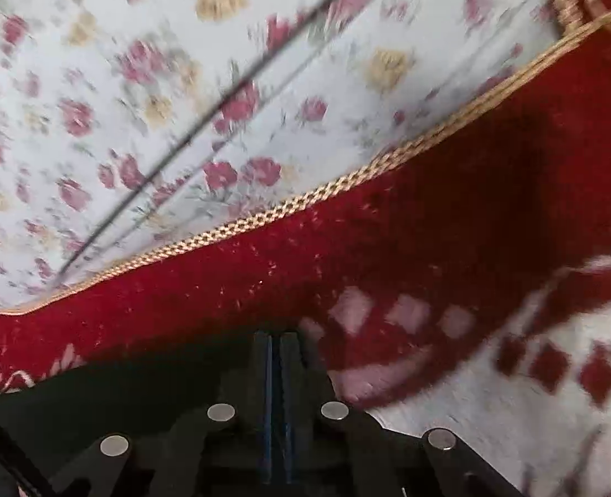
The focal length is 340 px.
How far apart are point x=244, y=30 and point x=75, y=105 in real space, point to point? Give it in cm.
about 12.3 centimetres
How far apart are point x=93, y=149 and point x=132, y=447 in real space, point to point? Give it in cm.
about 19.8 centimetres
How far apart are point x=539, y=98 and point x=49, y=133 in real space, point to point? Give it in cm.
about 30.2 centimetres
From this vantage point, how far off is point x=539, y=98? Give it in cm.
about 12.8 centimetres
